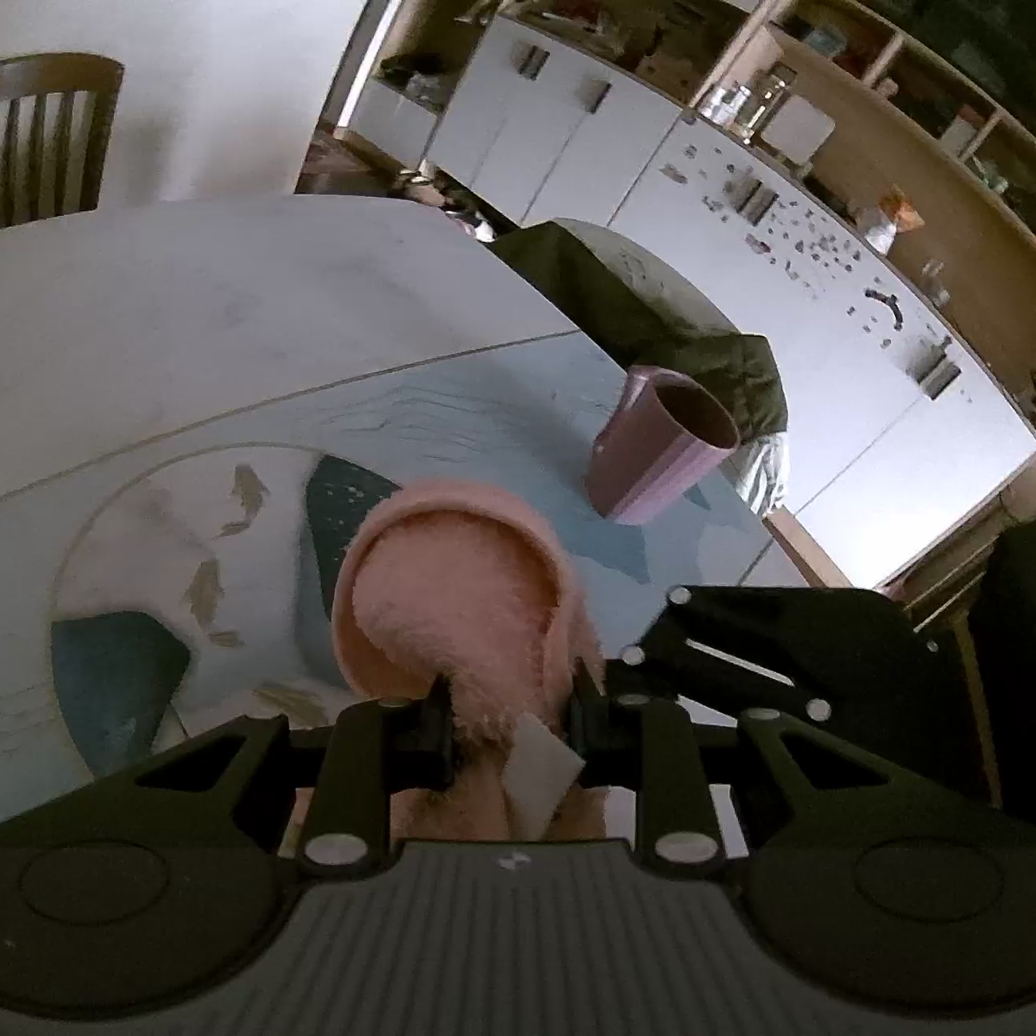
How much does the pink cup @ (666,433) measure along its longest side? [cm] I make the pink cup @ (666,433) about 11.6 centimetres.
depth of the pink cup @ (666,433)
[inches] That's 14.3 inches.
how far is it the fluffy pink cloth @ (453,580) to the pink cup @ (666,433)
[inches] I get 10.6 inches.
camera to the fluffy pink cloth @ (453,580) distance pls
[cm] Estimated at 12.9 centimetres.
